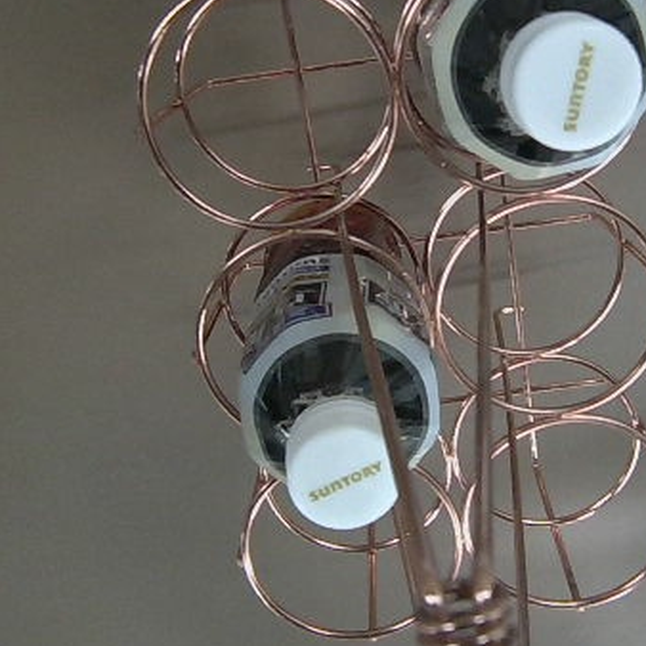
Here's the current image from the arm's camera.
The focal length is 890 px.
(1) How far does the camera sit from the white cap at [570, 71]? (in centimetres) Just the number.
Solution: 22.9
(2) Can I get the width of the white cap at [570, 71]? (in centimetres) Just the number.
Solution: 3.8
